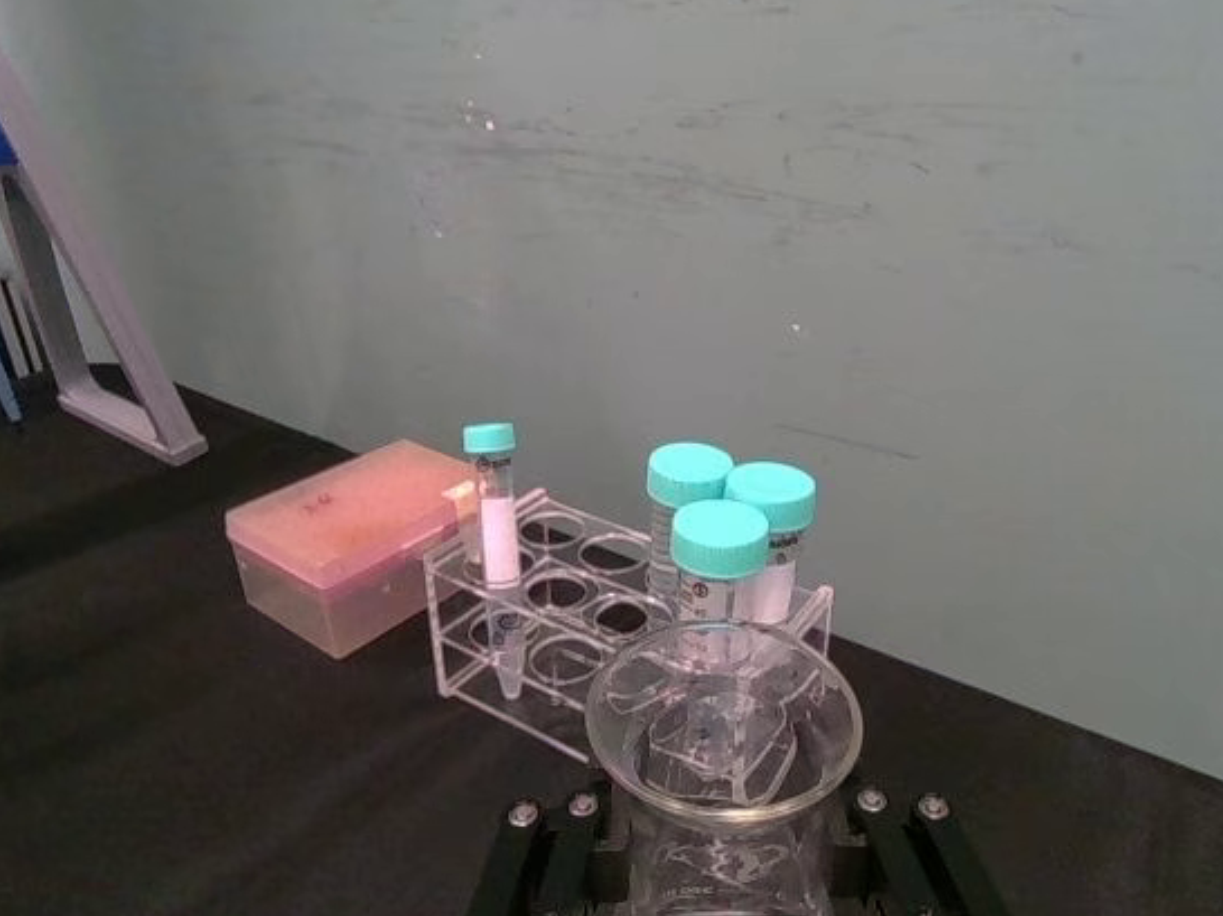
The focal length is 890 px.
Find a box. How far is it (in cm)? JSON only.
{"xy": [330, 549], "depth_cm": 42.0}
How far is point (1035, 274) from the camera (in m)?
0.605
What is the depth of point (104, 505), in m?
0.562
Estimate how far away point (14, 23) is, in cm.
127.1
